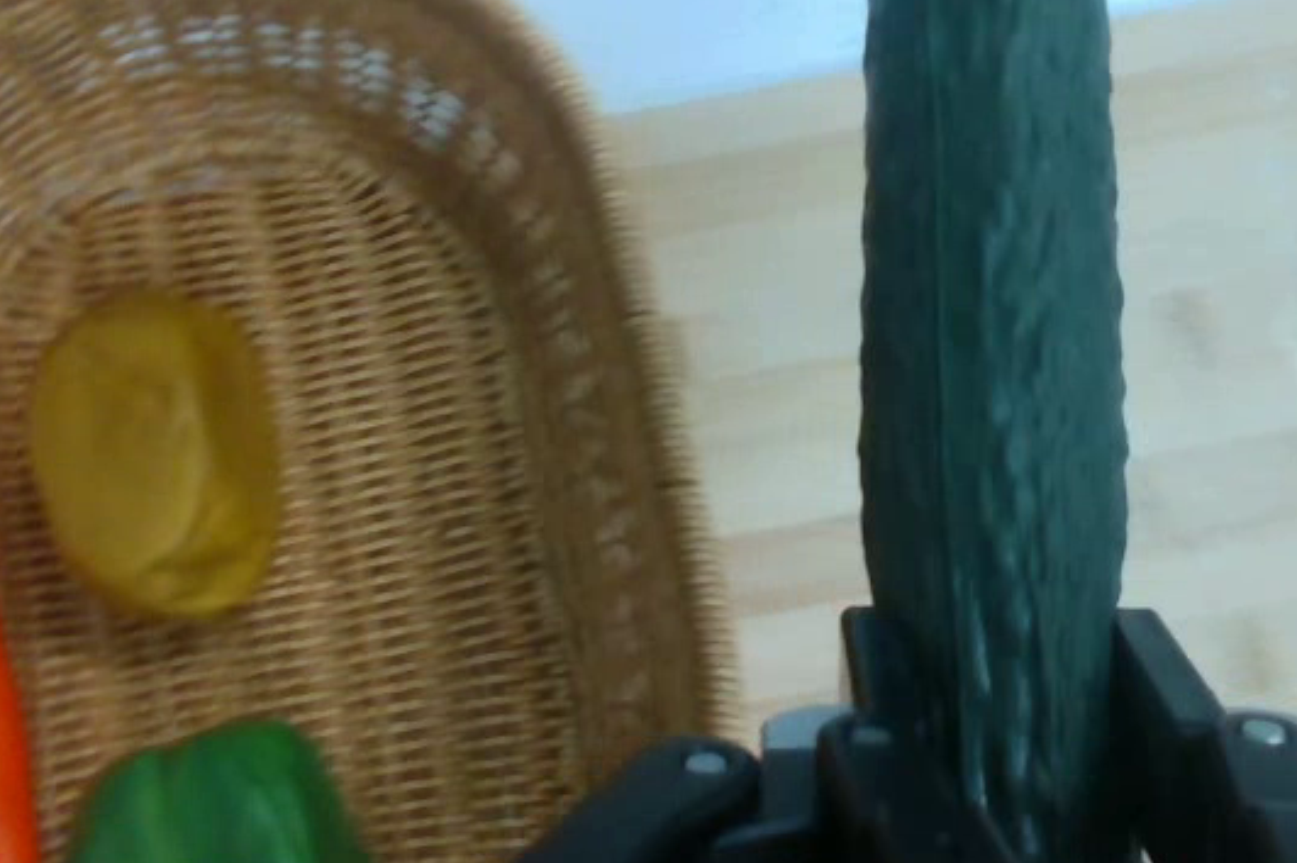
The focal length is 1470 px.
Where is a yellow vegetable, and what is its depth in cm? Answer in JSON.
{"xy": [157, 452], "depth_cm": 37.0}
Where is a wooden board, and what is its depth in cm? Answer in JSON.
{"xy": [1293, 427], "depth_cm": 42.6}
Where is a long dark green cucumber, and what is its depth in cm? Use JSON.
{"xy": [991, 325], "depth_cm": 15.7}
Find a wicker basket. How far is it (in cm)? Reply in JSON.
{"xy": [491, 325], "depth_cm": 43.2}
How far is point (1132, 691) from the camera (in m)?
0.157
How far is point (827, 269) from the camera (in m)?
0.442
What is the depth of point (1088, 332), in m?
0.166
